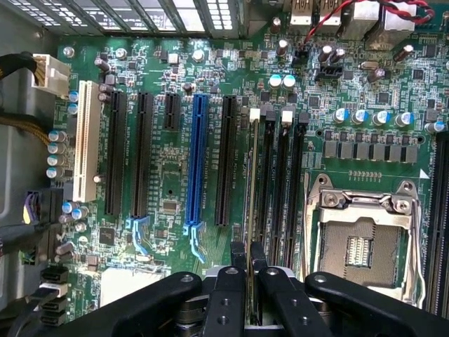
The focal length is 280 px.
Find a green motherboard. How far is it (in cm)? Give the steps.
Pixel: (168, 189)
Edges: (98, 177), (432, 163)
Span in pixels = √((432 − 98)² + (177 − 163)²) = 334 px
True span ≈ 23.1 cm
Distance from the camera = focal length × true span ÷ span in pixels = 280 × 23.1 ÷ 334 = 19.4 cm
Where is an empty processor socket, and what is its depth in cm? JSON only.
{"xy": [360, 243], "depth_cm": 18.6}
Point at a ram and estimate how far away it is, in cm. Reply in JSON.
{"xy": [251, 182], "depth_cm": 19.0}
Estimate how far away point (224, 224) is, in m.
0.19
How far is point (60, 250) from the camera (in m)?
0.20
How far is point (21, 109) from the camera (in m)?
0.19
